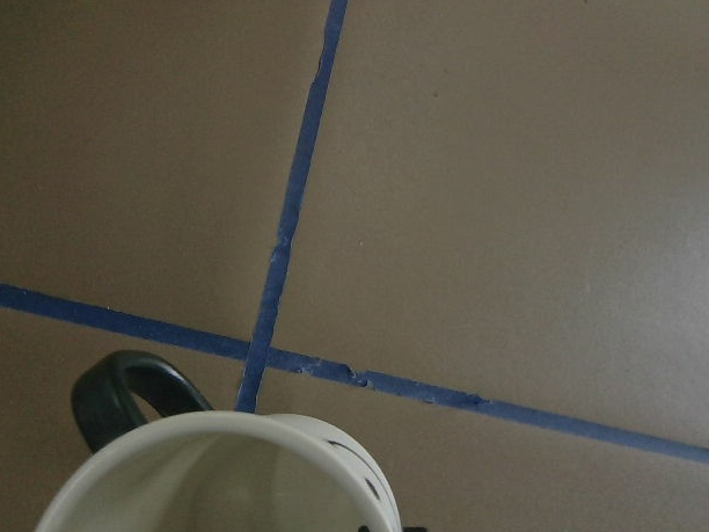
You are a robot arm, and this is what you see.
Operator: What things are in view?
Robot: A white mug with a black handle and a brown surface crossed by blue lines.
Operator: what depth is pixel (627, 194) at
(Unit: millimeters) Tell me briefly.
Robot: Pixel (627, 194) is at a depth of 384 mm.
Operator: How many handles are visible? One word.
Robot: One
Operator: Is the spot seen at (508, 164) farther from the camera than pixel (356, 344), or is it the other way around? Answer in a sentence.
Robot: Between pixel (356, 344) and the spot seen at (508, 164), the one that lies farther from the camera is the spot seen at (508, 164).
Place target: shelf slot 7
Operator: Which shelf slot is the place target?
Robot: Shelf slot 7
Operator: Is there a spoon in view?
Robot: No, there is no spoon in view.
